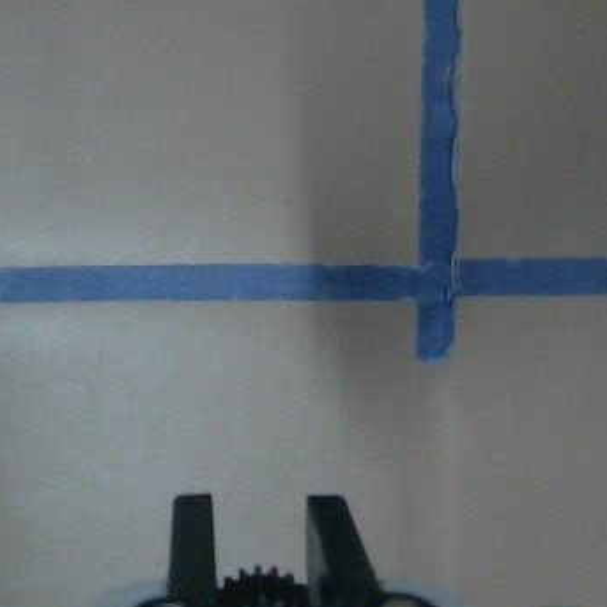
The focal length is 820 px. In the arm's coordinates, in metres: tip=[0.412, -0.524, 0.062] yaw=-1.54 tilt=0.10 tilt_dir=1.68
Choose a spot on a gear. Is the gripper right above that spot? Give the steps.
Gear: at (262, 595)
Spot straight below the gripper: (258, 547)
Error right in the picture ≈ 0.001 m
Error up in the picture ≈ -0.005 m
Picture right, in the arm's axes = (cos(yaw), sin(yaw)) = (cos(-1.54), sin(-1.54)) = (0.031, -1.000)
Picture up, in the arm's axes = (-sin(yaw), cos(yaw)) = (1.000, 0.031)
Move = error right · picture right + error up · picture up = 0.001 · (0.031, -1.000) + (-0.005) · (1.000, 0.031) = (-0.005, -0.001) m
Target = tip + move = (0.412, -0.524) + (-0.005, -0.001) = (0.407, -0.525) m
Length of the move = √((-0.005)² + (-0.001)²) = 0.005 m
Lined up (within 0.02 m)? 0.005 < 0.02, so yes
